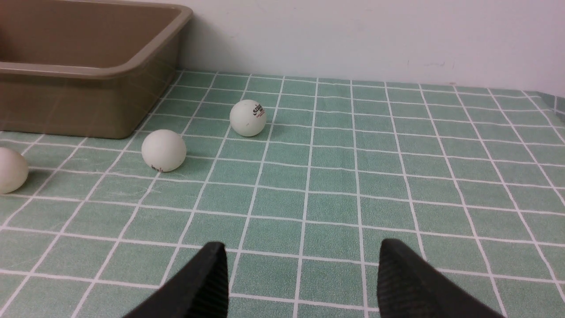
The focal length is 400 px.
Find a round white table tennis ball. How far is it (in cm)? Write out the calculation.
Position in the image: (163, 147)
Edges: (143, 140), (183, 160)
Apparent size = √((183 − 143)² + (160 − 140)²) = 45 px
Actual size ≈ 4.0 cm
Depth = focal length × actual size ÷ apparent size = 400 × 4.0 ÷ 45 = 35.6 cm
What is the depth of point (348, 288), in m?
0.285
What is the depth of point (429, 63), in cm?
55.5
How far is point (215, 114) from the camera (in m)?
0.481
